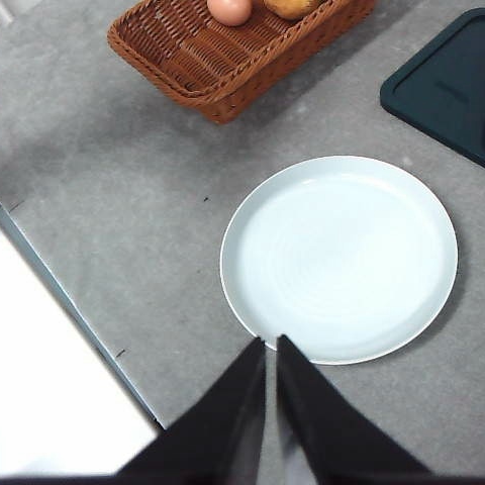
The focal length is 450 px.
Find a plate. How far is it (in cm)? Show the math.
Position in the image: (340, 250)
Endpoints: (220, 259), (457, 259)
Size in the image = 457 - 220 = 237 px
True size ≈ 18.4 cm
Depth = focal length * true size / size in the image = 450 * 18.4 / 237 = 34.9 cm
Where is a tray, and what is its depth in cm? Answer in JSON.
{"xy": [444, 91], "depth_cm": 43.4}
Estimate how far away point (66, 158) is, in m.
0.51
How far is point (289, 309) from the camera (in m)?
0.36
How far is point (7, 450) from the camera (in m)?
0.36
